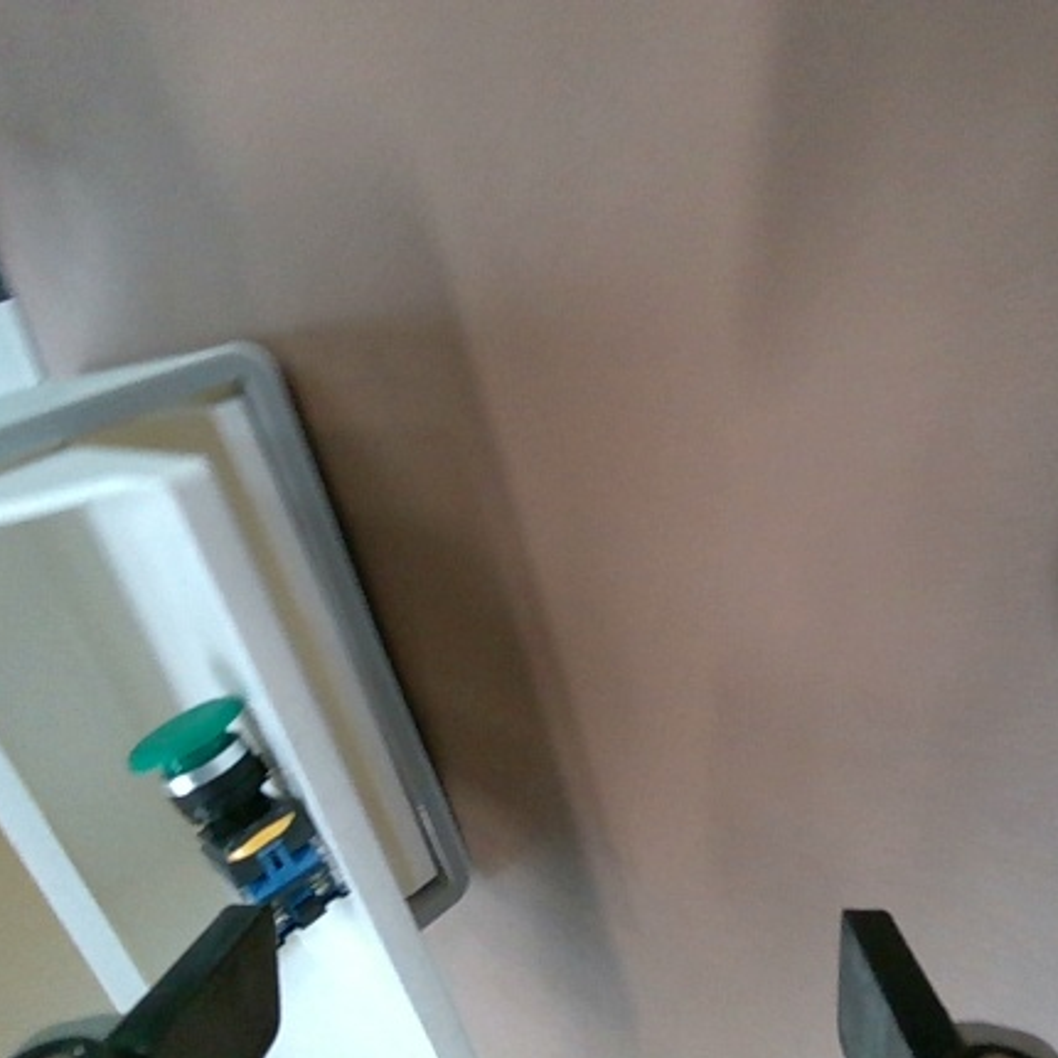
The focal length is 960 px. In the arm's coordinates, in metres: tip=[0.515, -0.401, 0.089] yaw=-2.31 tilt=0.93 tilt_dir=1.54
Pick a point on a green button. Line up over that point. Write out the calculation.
Green button: at (185, 739)
Spot straight below the gripper: (870, 692)
Offset right in the picture ≈ -0.235 m
Offset up in the picture ≈ -0.112 m
Picture right, in the arm's axes = (cos(yaw), sin(yaw)) = (cos(-2.31), sin(-2.31)) = (-0.674, -0.739)
Picture up, in the arm's axes = (-sin(yaw), cos(yaw)) = (0.739, -0.674)
Move = offset right * picture right + offset up * picture up = -0.235 * (-0.674, -0.739) + (-0.112) * (0.739, -0.674) = (0.076, 0.249) m
New position = tip + move = (0.515, -0.401) + (0.076, 0.249) = (0.591, -0.152) m
Length of the move = sqrt(0.076^2 + 0.249^2) = 0.260 m
Lined up before moving (within 0.02 m)? 0.260 >= 0.02, so no
